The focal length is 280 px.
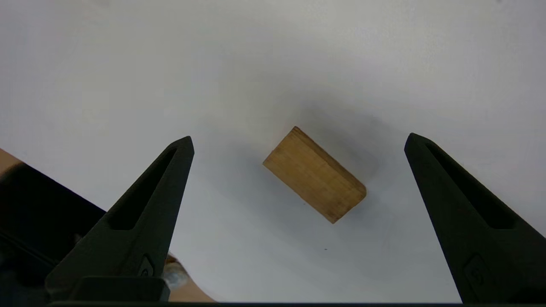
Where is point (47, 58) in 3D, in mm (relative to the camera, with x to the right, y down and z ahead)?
(-216, -92, 261)

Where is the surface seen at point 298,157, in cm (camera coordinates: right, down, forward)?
(1.8, 0.2, 20.1)

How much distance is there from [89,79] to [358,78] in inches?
9.53

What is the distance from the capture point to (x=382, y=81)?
20.2 centimetres

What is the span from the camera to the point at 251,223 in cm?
26.4

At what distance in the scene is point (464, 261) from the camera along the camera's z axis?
85mm

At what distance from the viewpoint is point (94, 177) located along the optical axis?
29.0 centimetres

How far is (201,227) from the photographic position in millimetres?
279

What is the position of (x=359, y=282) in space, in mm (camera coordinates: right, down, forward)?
(81, 120, 258)

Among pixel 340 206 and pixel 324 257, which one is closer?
pixel 340 206

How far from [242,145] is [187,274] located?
165 mm

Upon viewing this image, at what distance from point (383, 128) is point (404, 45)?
60mm

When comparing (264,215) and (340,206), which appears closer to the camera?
(340,206)

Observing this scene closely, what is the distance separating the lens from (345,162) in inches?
8.91

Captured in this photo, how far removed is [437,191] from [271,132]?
148 mm

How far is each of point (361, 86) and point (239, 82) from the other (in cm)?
9.7

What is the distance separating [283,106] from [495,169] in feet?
0.543

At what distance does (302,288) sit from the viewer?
27.3 cm

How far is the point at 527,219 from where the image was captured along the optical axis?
208 millimetres

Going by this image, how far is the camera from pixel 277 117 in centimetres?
22.8

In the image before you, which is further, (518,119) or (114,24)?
(114,24)
